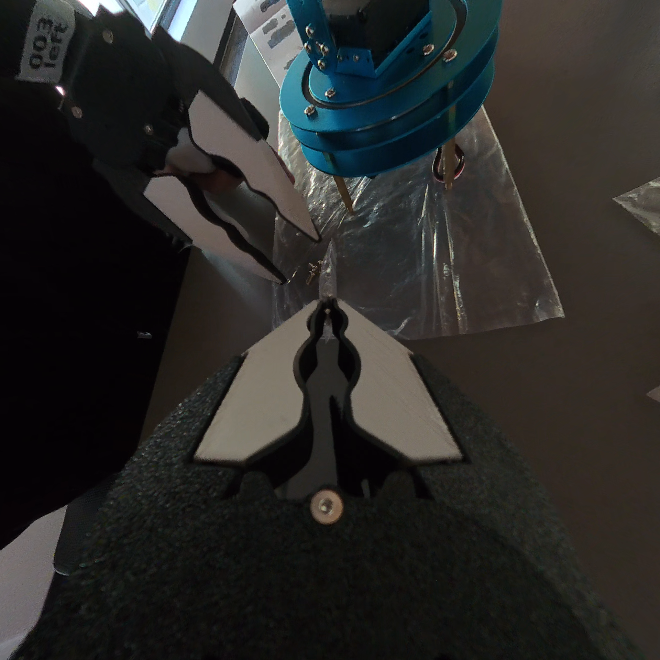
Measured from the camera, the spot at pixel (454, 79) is 13.2 centimetres away.
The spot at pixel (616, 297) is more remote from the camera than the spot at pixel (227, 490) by 7.6 centimetres.
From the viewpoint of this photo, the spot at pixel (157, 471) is 6.1 centimetres away.
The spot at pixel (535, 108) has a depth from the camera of 18.9 centimetres.
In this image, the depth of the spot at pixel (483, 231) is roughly 17.2 centimetres.
